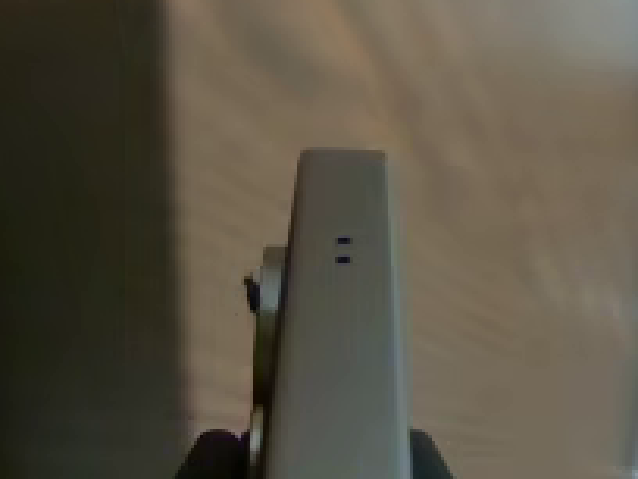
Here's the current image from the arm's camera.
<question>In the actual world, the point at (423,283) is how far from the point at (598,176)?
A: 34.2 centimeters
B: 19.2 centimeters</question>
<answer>B</answer>
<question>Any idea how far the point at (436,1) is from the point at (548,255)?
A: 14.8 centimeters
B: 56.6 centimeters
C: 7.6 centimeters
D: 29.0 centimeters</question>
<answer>A</answer>
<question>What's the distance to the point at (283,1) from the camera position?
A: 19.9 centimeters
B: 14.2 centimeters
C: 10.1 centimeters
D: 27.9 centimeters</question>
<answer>B</answer>
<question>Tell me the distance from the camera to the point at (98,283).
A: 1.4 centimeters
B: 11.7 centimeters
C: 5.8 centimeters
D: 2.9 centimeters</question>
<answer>B</answer>
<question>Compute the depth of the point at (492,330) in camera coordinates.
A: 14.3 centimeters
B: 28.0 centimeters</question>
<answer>B</answer>
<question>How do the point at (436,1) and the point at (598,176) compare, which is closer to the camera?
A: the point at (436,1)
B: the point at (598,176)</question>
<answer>A</answer>
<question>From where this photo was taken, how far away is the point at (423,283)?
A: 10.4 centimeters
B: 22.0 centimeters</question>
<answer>B</answer>
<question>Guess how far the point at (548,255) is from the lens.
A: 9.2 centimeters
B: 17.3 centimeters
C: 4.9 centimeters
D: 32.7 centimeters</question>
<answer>D</answer>
